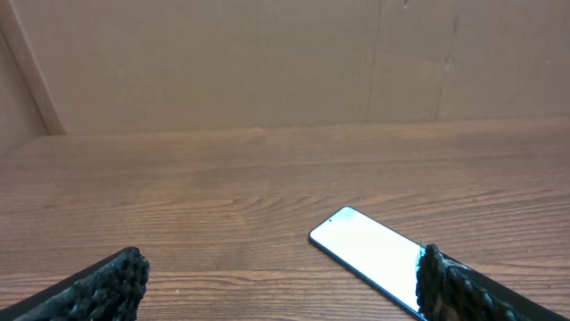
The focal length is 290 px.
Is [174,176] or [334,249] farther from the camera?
[174,176]

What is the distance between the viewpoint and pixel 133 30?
0.542 m

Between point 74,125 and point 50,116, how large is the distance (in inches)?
2.00

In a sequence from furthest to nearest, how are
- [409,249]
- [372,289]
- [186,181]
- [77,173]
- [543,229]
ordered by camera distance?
[77,173] > [186,181] > [543,229] > [409,249] > [372,289]

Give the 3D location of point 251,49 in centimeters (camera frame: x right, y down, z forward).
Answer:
(-6.6, -21.4, 55.6)

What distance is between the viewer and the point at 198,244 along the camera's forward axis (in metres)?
0.337

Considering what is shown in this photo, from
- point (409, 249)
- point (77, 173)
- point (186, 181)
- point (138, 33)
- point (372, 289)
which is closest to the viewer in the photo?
point (372, 289)

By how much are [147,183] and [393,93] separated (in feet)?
1.618

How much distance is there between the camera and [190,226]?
367 millimetres

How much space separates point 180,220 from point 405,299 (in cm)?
27.6

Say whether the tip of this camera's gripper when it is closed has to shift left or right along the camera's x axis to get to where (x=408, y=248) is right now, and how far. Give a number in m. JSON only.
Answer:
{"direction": "right", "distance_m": 0.134}

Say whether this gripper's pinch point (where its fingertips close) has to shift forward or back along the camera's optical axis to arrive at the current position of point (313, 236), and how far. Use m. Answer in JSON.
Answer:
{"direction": "forward", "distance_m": 0.238}

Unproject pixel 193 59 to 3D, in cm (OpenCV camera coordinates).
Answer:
(-18.0, -19.9, 56.6)

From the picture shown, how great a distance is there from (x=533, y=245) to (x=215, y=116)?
1.813ft

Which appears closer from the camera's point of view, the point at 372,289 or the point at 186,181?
the point at 372,289

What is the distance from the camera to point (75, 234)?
36.1 cm

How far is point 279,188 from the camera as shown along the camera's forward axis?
42.7 centimetres

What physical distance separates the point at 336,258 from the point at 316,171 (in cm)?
17.8

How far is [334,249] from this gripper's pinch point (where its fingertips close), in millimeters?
235

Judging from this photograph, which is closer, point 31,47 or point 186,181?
point 186,181

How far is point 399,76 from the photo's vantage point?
578mm

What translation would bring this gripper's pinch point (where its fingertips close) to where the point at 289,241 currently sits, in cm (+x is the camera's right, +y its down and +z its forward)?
(0.5, 5.9, 24.0)

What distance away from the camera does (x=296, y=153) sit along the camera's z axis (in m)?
0.519

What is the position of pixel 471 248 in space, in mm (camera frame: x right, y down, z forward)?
(202, 95, 311)

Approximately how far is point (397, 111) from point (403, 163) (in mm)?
183

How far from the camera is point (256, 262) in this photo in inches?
12.21

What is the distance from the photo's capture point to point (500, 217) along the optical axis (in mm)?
351
